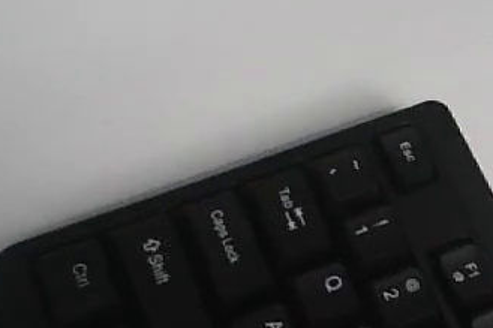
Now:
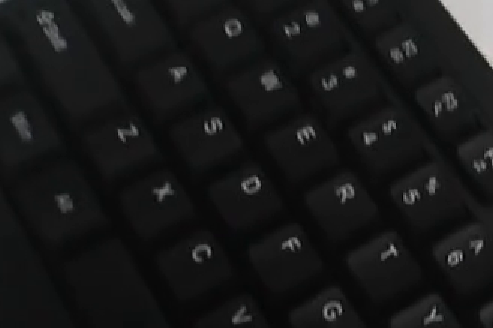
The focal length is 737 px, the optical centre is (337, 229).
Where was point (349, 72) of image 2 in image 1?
out of view
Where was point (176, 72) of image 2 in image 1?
[272, 323]
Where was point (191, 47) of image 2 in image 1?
[290, 294]
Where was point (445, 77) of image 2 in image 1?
out of view
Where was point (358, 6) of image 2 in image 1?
[460, 274]
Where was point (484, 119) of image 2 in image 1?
out of view
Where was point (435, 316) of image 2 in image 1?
out of view
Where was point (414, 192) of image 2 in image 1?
out of view
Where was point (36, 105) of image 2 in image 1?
out of view
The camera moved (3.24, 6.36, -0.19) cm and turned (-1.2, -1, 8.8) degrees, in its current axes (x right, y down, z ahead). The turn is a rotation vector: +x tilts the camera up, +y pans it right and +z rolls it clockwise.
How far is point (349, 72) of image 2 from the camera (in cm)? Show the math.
Same point in image 1: out of view, so can't triangulate
Estimated depth: about 19.5 cm
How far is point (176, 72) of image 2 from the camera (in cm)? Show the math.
Same point in image 1: (272, 323)
Lens distortion: small
Without the rotation = (272, 323) rotated by (1.2, 1, -8.8) degrees = (299, 315)
Parallax in y = 315 - 72 = 243 px
Pixels from centre = 315 - 229 = 86 px
Depth = (focal length * move down - pixels from centre * move ahead) / parallax = (737 * 6.36 - 86 * (-0.19)) / 243 = (4687.32 - (-16.34)) / 243 = 4703.66 / 243 = 19.4 cm
